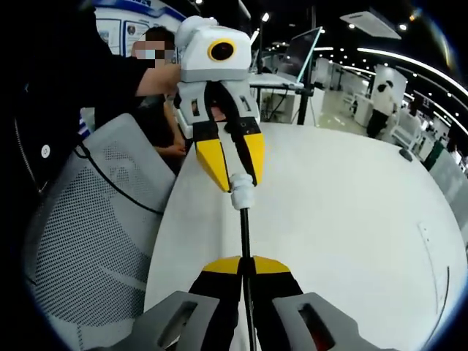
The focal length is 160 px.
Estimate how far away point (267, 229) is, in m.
0.21
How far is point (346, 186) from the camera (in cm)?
28.2
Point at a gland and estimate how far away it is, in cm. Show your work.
Location: (241, 191)
Edges: (242, 174), (242, 208)
Size in pixels = 208 - 174 = 34 px
True size: about 2.9 cm
Distance from the camera = focal length * true size / size in pixels = 160 * 2.9 / 34 = 13.6 cm
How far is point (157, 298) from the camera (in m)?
0.13
